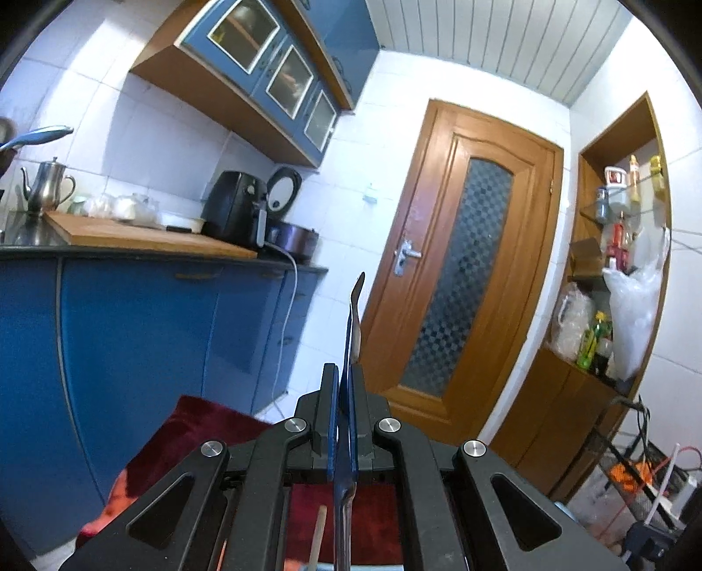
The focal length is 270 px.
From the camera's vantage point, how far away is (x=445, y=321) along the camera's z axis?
1.298m

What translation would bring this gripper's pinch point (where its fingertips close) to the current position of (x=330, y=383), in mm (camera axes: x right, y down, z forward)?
(-5, -3, -29)

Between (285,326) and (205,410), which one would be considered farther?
(285,326)

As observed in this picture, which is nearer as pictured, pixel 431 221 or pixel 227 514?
pixel 227 514

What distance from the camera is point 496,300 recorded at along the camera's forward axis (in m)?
1.222

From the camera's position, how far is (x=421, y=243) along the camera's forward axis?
129.0 centimetres

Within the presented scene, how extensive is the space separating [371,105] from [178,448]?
174.6 cm

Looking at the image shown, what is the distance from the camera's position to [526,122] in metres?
1.072

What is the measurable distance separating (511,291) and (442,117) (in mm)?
1025

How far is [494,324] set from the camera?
1.234 metres

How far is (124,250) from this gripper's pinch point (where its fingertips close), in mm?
477

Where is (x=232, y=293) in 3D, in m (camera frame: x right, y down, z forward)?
(-0.344, -0.021, 0.779)

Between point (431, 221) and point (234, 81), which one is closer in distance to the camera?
point (234, 81)

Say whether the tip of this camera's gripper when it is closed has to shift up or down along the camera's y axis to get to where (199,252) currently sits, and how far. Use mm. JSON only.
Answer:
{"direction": "up", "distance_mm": 149}

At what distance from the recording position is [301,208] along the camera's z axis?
4.769 feet

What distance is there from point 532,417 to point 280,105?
5.450 feet

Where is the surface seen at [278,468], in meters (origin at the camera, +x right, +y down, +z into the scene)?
(-0.017, 0.042, 0.057)

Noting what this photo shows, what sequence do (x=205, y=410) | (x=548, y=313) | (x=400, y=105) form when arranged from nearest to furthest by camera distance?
(x=205, y=410) < (x=548, y=313) < (x=400, y=105)

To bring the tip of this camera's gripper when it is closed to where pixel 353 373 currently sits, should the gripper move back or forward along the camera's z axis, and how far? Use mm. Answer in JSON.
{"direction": "back", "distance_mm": 21}

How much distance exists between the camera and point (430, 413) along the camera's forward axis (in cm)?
133.3

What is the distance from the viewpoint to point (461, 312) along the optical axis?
1276 mm

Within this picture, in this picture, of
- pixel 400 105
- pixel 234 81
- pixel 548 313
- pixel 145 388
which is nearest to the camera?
pixel 145 388

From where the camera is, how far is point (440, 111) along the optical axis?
119.5 cm

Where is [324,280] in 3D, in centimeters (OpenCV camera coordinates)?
(-11.5, -11.1, 145.5)

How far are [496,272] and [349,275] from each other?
2.532 ft

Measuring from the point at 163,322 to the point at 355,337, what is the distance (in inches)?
23.36

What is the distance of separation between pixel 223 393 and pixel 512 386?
138.9 centimetres
